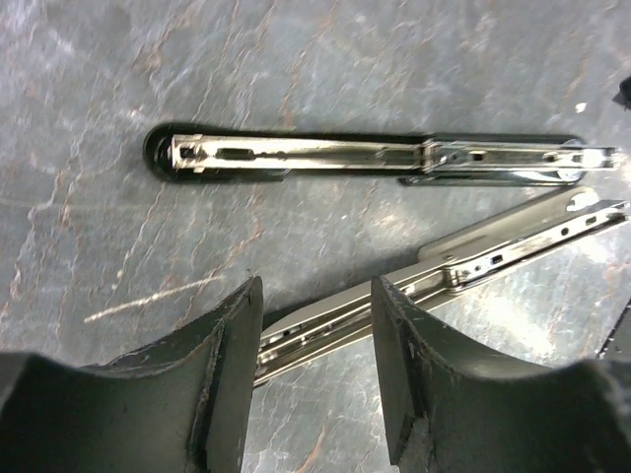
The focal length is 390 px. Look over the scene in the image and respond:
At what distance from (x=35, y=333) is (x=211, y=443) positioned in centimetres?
15.3

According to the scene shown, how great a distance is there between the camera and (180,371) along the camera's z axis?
6.4 cm

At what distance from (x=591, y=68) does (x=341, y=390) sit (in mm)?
286

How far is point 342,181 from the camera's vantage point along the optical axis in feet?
0.73

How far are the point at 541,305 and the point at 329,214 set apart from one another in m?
0.18

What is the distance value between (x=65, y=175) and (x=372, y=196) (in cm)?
15.8

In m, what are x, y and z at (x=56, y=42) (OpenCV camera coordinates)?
(-0.118, -0.087, 0.171)

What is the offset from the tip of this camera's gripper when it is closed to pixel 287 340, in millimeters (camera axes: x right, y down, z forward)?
(-15, 32, 45)

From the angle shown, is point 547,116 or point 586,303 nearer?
point 547,116

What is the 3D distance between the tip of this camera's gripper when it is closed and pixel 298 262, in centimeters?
7.2

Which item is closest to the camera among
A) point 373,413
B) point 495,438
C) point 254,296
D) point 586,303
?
point 495,438

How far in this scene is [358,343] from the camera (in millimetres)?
239

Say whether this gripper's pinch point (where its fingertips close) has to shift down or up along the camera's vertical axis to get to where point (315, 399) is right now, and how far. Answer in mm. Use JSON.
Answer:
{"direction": "down", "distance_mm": 79}

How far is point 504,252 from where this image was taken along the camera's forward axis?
0.23m

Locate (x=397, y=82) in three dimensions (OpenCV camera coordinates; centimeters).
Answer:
(4.5, -9.2, 22.7)

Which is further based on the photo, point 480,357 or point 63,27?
point 63,27

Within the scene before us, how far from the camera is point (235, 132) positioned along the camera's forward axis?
0.618ft

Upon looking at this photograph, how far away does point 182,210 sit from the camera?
19.7 centimetres

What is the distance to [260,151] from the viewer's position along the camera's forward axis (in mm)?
181

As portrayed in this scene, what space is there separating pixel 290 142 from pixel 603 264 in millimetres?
276

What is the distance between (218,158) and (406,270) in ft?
0.40

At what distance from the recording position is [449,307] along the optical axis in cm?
25.9

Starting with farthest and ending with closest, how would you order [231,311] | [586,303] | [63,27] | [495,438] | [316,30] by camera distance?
[586,303] → [316,30] → [63,27] → [231,311] → [495,438]

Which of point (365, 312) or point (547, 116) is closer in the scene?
point (365, 312)

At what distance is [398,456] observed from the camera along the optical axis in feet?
0.32

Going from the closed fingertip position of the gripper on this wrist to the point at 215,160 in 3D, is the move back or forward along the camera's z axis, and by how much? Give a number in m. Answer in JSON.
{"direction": "forward", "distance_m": 0.025}

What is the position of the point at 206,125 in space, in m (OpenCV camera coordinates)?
(-0.058, -0.057, 0.195)
